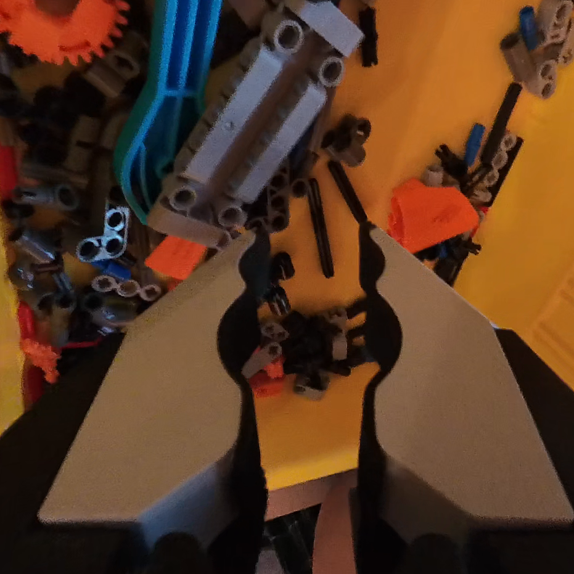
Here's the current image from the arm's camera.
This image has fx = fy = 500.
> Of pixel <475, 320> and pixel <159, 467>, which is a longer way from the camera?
Pixel <475, 320> sits farther back.
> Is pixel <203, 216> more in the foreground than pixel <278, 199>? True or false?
True
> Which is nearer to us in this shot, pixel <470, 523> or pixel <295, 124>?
Pixel <470, 523>, by the look of it.
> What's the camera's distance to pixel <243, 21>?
That's 12.7 centimeters.
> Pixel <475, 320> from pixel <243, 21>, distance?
Best guess: 9.5 centimeters.
